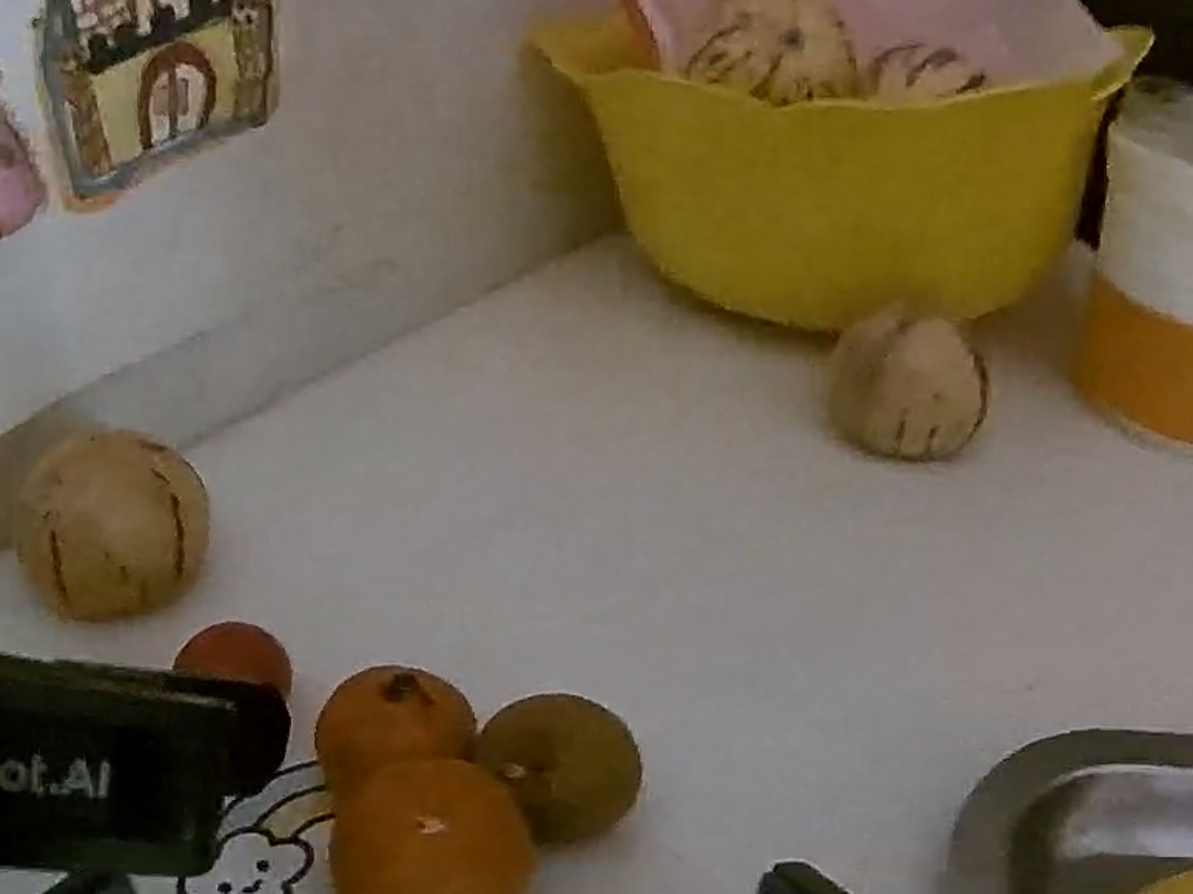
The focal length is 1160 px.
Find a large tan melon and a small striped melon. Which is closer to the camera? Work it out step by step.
Large tan melon: pixel (113, 529), depth ≈ 24.8 cm
Small striped melon: pixel (910, 386), depth ≈ 29.1 cm
Compare the depths: 24.8 < 29.1
Answer: large tan melon
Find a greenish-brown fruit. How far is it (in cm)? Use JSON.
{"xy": [563, 768], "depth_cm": 19.3}
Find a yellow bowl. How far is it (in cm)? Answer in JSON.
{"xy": [837, 221], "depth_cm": 31.4}
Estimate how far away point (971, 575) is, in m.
0.264
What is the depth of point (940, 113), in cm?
27.6
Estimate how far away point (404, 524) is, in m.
0.293
